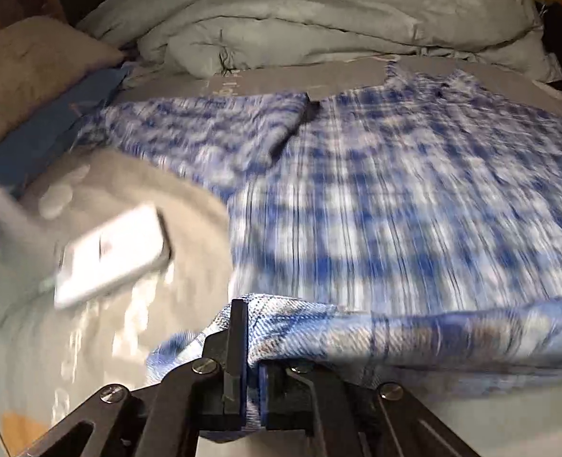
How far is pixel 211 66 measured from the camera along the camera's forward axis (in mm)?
574

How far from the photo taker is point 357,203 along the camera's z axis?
0.823 feet

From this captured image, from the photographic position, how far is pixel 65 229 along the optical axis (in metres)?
0.296

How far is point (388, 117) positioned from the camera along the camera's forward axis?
1.190ft

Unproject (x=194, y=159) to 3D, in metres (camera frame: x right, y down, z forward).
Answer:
(-0.107, -0.087, 0.349)

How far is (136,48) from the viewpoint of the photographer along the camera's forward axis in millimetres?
664

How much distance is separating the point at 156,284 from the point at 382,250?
0.598ft

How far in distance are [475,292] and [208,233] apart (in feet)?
0.745

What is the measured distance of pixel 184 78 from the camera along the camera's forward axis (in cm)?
62.1

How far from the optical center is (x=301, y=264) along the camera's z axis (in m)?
0.213

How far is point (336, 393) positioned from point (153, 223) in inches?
9.26

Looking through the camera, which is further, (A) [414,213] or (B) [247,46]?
(B) [247,46]

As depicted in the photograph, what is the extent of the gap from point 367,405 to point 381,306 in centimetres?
11.9

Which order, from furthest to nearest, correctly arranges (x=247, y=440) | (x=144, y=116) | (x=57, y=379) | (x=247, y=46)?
(x=247, y=46)
(x=144, y=116)
(x=57, y=379)
(x=247, y=440)

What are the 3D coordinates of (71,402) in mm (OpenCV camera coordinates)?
(-153, 133, 149)

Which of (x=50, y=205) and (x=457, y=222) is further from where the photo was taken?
(x=50, y=205)

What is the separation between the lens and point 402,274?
0.195 meters

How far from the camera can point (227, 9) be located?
1.681ft

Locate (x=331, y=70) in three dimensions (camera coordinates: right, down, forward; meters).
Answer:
(0.110, -0.318, 0.529)

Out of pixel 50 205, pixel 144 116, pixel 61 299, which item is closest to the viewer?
pixel 61 299

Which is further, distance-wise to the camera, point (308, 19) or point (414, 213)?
point (308, 19)

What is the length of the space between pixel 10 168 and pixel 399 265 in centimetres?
63.1

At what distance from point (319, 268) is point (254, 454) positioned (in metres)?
0.133
